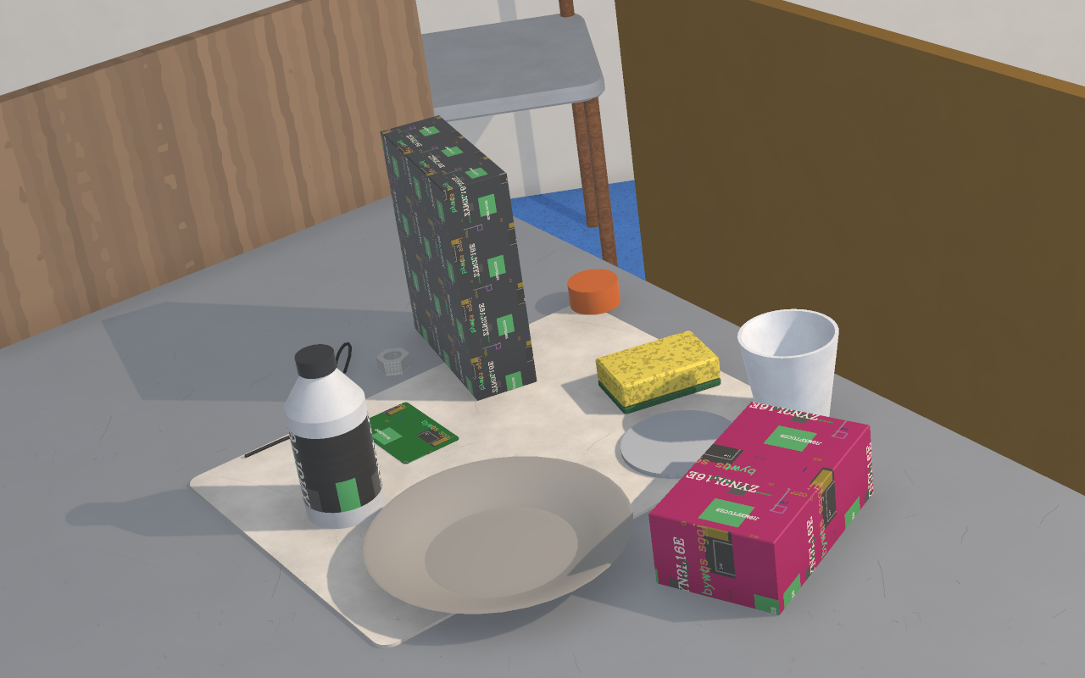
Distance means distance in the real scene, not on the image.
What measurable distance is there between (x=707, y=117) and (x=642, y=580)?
83.3cm

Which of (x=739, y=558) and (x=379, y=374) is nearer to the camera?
(x=739, y=558)

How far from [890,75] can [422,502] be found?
66.7cm

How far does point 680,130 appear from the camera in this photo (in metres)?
2.13

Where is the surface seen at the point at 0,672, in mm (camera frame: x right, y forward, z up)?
(-390, 1365, -240)

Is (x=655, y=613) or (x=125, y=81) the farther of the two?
(x=125, y=81)

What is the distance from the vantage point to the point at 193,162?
187.6 centimetres

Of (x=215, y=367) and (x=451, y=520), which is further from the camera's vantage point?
(x=215, y=367)

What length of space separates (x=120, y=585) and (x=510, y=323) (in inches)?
15.25

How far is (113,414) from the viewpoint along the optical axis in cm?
167.9

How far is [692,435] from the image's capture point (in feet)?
4.98

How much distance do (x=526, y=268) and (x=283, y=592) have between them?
0.53 metres

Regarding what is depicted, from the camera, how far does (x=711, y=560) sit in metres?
1.32

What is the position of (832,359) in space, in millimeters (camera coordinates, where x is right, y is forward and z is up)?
(226, 1478, -16)

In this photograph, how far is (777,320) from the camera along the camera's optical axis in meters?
1.52

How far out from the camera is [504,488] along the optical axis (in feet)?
4.82

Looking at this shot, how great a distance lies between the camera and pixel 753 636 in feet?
4.25
